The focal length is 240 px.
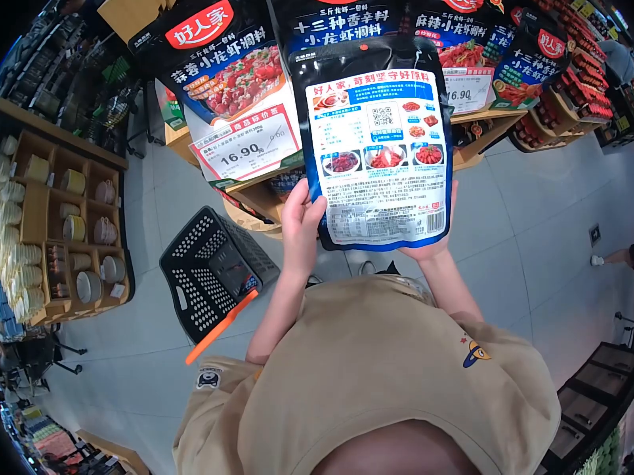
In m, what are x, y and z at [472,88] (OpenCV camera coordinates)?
(0.276, -0.277, 0.314)

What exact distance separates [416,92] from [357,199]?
14.5 centimetres

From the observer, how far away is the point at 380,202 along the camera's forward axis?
0.24 metres

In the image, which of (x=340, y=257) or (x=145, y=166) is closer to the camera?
(x=340, y=257)

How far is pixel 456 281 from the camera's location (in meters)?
0.32

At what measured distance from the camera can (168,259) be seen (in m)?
1.02

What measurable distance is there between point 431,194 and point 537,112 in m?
1.88

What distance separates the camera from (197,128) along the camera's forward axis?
35.1 cm

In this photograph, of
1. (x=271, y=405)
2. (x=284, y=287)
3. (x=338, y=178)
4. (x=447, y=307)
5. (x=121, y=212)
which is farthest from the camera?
(x=121, y=212)

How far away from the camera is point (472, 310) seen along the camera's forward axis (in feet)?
1.07

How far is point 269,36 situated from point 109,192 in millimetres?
2262

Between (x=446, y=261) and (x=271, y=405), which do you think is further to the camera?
(x=446, y=261)

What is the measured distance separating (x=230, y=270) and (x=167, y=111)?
1.15m

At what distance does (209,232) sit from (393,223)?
112.1 cm

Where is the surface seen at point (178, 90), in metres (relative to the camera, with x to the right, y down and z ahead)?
(-0.221, -0.234, 0.288)

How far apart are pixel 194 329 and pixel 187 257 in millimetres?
445

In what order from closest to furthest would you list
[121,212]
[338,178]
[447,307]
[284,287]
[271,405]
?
[271,405] < [338,178] < [284,287] < [447,307] < [121,212]

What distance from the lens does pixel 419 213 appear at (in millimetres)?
246

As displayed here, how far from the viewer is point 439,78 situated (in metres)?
0.22

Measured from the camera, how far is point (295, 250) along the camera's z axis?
0.27m

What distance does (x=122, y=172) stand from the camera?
5.690 ft

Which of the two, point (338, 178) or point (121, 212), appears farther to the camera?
point (121, 212)

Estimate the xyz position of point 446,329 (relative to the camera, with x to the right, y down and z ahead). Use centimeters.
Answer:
(14.6, 10.4, 23.5)
